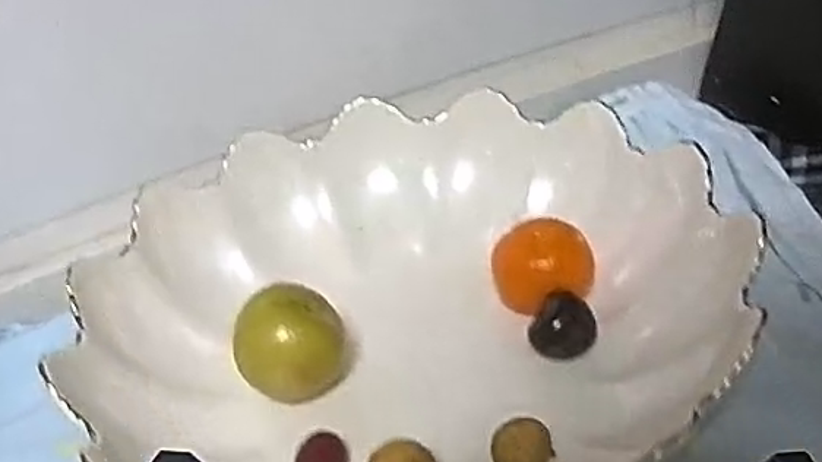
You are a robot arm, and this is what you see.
please estimate depth for the larger green fruit
No need to be exact.
Answer: I'd say 35 cm.
Not the length, the width: how wide is the larger green fruit? No need to be exact.
Answer: Just about 5 cm.
How far off is the scalloped white bowl from whoever took this picture? No need to be exact.
Answer: I'd estimate 45 cm.
